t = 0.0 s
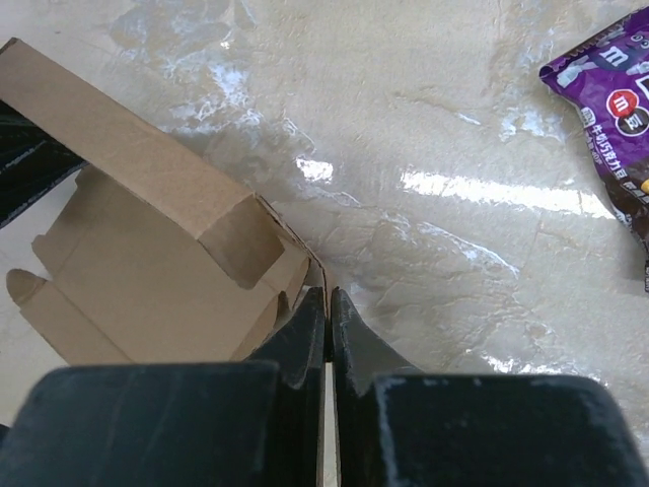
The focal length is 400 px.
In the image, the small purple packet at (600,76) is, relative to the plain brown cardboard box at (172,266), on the right.
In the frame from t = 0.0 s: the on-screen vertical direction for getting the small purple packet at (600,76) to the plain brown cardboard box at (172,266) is down
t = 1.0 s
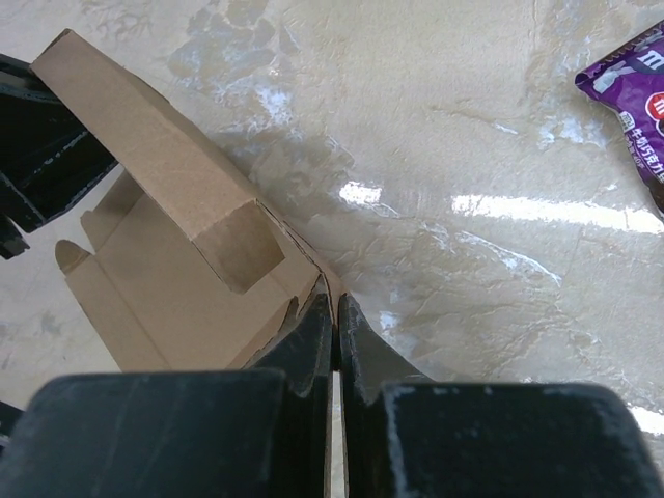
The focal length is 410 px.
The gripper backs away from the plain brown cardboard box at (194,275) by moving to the right.
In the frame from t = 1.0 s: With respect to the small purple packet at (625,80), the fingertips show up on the left side of the frame.
